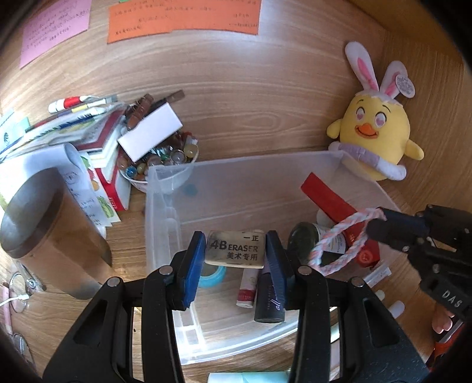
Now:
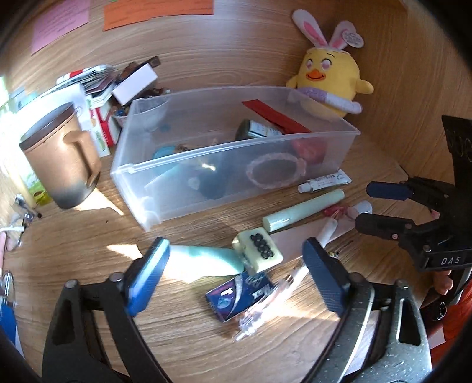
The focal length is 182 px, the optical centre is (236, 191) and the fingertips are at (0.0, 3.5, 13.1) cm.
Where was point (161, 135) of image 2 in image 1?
[185, 203]
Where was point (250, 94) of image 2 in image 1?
[303, 164]
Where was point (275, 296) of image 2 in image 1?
out of view
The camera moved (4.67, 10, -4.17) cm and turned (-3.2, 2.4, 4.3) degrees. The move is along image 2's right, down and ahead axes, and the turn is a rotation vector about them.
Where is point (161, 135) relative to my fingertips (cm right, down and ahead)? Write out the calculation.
Match in image 1: (185, 203)
Lens distortion: too large to triangulate
Depth by eye ≈ 25.4 cm
Right of the camera ≈ -11.6 cm
Down from the camera ≈ -8.6 cm
From the fingertips = (right, down, depth) − fingertips = (-11.6, -8.6, 25.4) − (0.0, 3.5, 13.1) = (-11.6, -12.1, 12.3) cm
If I closed now, would that point be between the fingertips? no
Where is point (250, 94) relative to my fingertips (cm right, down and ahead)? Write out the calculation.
Match in image 1: (303, 164)
Lens distortion: too large to triangulate
Depth by eye ≈ 25.7 cm
Right of the camera ≈ 2.2 cm
Down from the camera ≈ -15.3 cm
From the fingertips = (right, down, depth) − fingertips = (2.2, -15.3, 25.7) − (0.0, 3.5, 13.1) = (2.2, -18.8, 12.6) cm
If I closed now, would that point be between the fingertips? no
